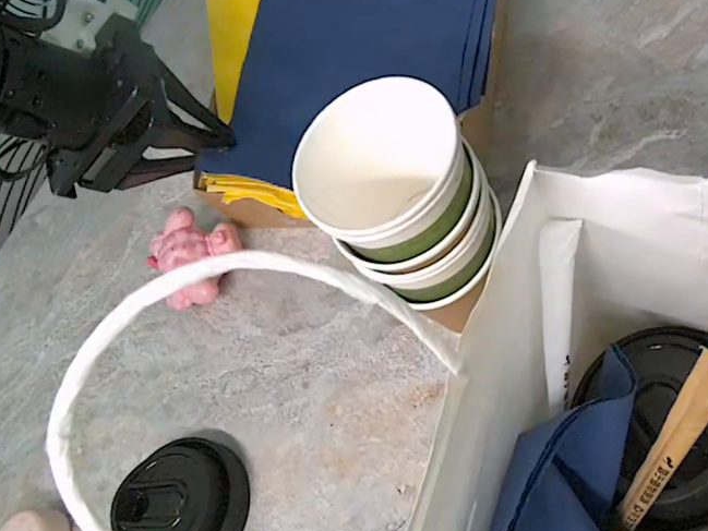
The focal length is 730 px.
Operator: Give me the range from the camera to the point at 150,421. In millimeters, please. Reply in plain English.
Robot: The point at 150,421 has a depth from the camera of 603 millimeters.
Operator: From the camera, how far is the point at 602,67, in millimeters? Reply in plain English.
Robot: Seen from the camera, the point at 602,67 lies at a depth of 537 millimeters.
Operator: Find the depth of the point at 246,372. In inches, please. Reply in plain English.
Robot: From the lens, the point at 246,372 is about 22.8 inches away.
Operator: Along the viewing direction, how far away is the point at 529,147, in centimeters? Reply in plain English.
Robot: The range from the camera to the point at 529,147 is 54.0 centimeters.
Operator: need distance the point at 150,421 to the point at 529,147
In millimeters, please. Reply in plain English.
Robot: The Euclidean distance from the point at 150,421 to the point at 529,147 measures 341 millimeters.
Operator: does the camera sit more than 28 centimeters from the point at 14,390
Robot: Yep
